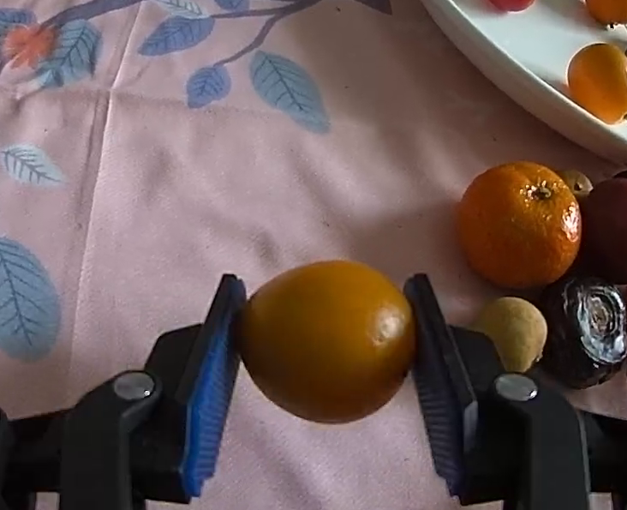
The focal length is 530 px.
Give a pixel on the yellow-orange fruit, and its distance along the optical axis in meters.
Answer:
(327, 340), 0.098 meters

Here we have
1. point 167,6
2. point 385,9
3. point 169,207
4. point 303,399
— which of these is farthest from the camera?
point 385,9

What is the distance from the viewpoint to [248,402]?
0.14 meters

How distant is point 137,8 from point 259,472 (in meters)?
0.19

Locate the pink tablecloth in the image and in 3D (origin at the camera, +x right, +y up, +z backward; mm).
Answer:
[66, 159], at (-84, 30, -164)

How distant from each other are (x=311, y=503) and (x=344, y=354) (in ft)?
0.21

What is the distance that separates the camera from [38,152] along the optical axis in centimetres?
16.2

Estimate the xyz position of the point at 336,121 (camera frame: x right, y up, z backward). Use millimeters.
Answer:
(9, 52, -199)

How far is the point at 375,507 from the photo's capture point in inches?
5.46

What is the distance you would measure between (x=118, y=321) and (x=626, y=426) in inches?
5.09

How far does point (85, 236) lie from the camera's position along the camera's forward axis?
0.15 metres

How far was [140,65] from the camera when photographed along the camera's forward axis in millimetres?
189

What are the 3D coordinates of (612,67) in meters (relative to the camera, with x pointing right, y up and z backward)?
(0.139, 0.081, -0.204)

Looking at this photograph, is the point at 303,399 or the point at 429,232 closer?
the point at 303,399

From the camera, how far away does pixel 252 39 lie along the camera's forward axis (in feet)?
0.68

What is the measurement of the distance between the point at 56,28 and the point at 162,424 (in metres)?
0.18

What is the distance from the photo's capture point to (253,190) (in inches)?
6.96

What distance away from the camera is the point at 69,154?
0.17 metres
